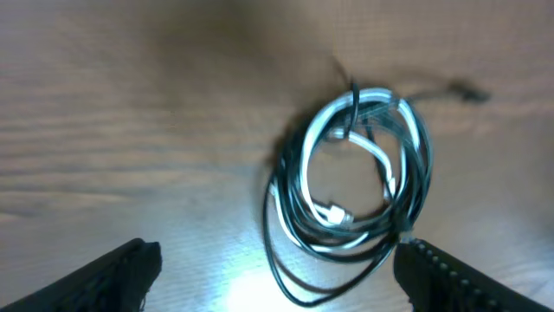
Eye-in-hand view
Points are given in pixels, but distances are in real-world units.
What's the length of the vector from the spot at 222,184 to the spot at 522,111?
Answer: 32.1 cm
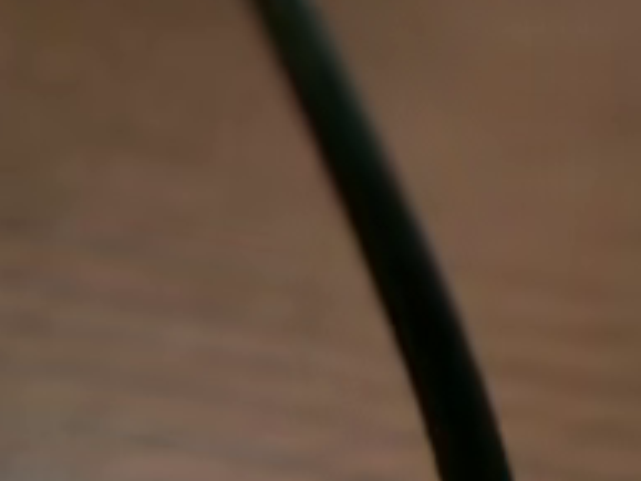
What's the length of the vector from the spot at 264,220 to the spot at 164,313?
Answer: 3.9 cm
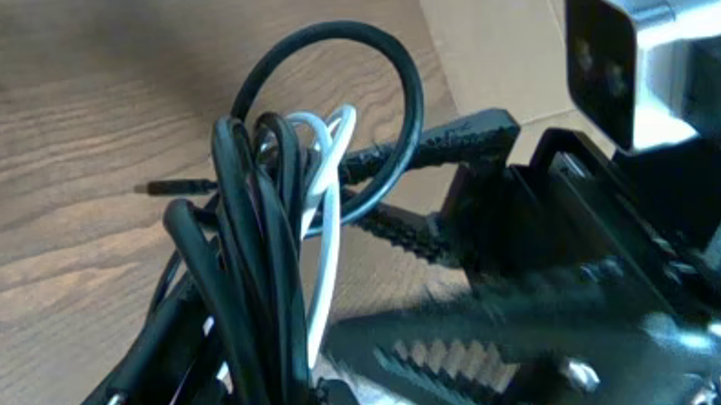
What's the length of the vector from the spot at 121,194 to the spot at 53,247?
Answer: 6.2 cm
